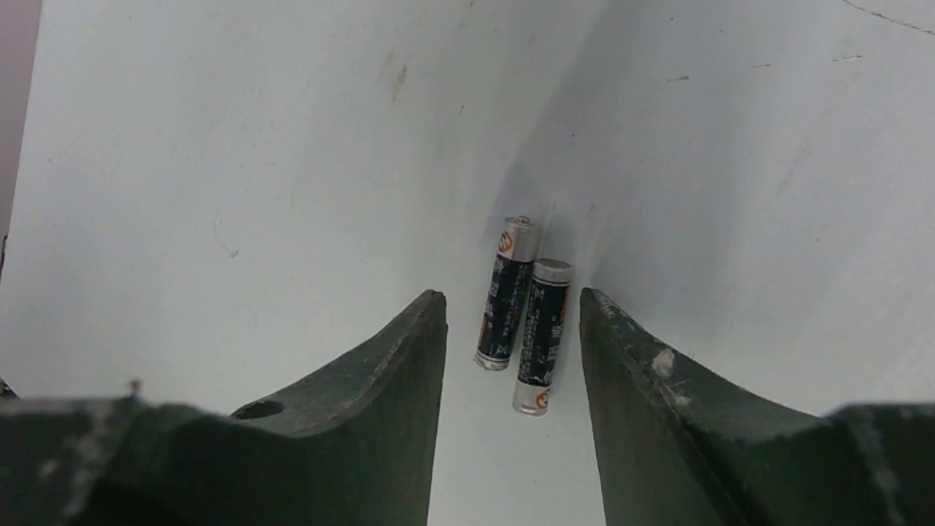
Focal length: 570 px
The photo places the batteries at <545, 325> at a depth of 5.8in.
